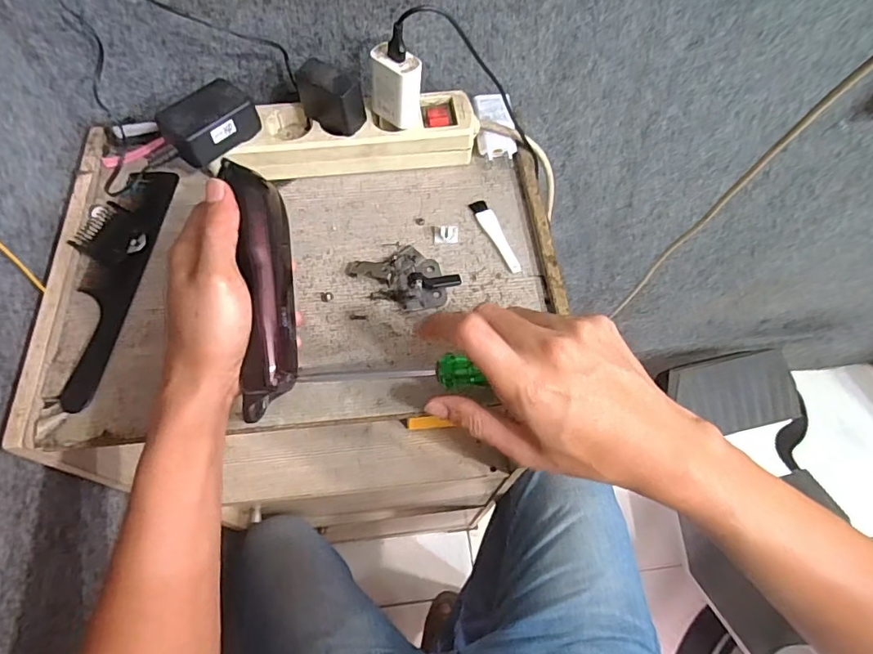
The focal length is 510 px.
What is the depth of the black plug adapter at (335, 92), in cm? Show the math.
Edges: (331, 64), (331, 134)
Physical size across the line of sight ≈ 5.8 cm
Apparent size = 134 − 64 = 70 px
Depth = focal length × physical size / apparent size = 510 × 5.8 / 70 = 42.3 cm
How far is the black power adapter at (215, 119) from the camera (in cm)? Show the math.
Edges: (174, 147), (247, 95)
Physical size across the line of sight ≈ 7.2 cm
Apparent size = √((247 − 174)² + (147 − 95)²) = 90 px
Depth = focal length × physical size / apparent size = 510 × 7.2 / 90 = 40.8 cm
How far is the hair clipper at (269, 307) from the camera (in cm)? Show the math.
Edges: (227, 158), (255, 423)
Physical size across the line of sight ≈ 18.0 cm
Apparent size = √((255 − 227)² + (423 − 158)²) = 266 px
Depth = focal length × physical size / apparent size = 510 × 18.0 / 266 = 34.5 cm
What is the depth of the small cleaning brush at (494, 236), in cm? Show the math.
Edges: (474, 202), (520, 272)
Physical size across the line of sight ≈ 7.2 cm
Apparent size = √((520 − 474)² + (272 − 202)²) = 84 px
Depth = focal length × physical size / apparent size = 510 × 7.2 / 84 = 43.7 cm
